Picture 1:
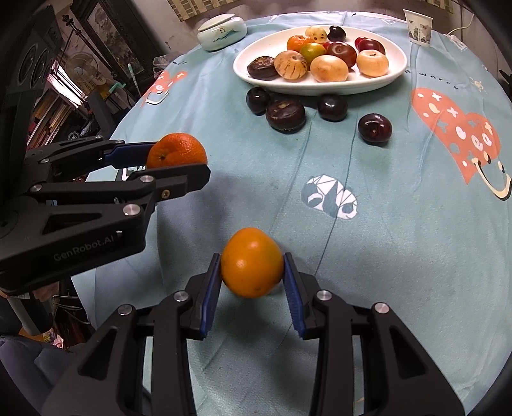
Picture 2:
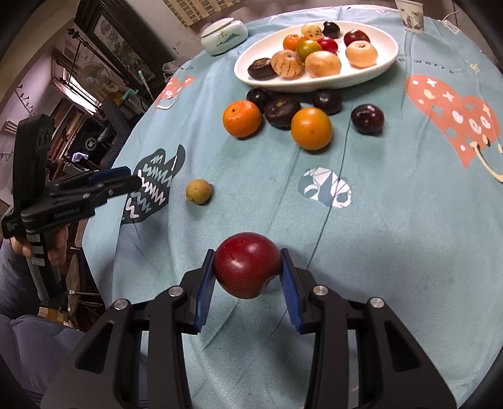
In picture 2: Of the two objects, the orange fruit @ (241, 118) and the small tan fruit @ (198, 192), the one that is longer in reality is the orange fruit.
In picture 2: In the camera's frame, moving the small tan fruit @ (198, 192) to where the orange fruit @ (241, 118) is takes 0.043m right, 0.080m up and 0.003m forward.
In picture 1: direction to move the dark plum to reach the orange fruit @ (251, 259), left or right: left
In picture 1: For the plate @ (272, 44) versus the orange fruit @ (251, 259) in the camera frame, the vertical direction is up.
